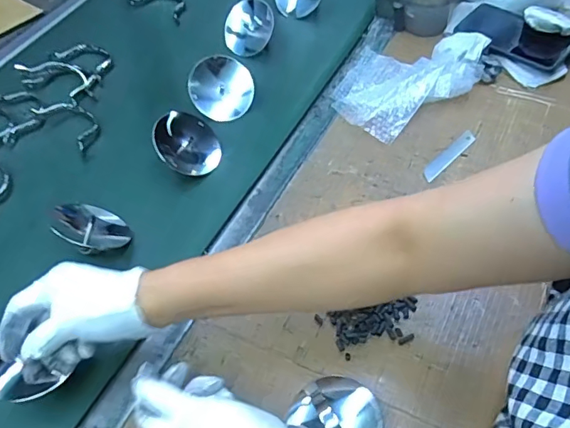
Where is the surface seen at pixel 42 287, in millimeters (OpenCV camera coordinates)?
(-200, 62, 410)

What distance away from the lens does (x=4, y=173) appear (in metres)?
0.656

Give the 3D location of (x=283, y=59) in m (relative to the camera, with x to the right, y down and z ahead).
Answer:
(0.000, -0.238, 0.783)

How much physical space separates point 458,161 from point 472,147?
28 millimetres

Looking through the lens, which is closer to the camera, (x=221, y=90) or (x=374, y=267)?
(x=374, y=267)

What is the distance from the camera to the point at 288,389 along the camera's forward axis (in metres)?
0.448

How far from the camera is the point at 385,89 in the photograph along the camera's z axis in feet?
2.219

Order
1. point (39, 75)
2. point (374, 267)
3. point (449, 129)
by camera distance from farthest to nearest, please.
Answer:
point (39, 75)
point (449, 129)
point (374, 267)

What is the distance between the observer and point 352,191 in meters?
0.592

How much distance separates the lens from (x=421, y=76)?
66.0cm

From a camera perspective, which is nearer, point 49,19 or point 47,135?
point 47,135

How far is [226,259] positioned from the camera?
15.32 inches

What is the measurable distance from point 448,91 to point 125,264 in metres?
0.465

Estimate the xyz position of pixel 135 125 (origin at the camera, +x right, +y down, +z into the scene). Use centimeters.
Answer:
(-20.7, -12.1, 70.6)

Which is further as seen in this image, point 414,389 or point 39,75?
point 39,75

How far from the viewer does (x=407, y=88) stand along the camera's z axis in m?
0.654

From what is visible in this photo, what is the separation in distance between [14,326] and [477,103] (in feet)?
1.981

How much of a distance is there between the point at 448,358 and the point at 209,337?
9.30 inches

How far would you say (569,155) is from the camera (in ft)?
0.846

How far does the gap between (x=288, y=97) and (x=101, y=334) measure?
0.467m

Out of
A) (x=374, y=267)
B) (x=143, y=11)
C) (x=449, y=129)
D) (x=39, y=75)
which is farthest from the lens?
(x=143, y=11)

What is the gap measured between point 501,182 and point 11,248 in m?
0.541

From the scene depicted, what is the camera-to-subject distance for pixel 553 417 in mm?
236
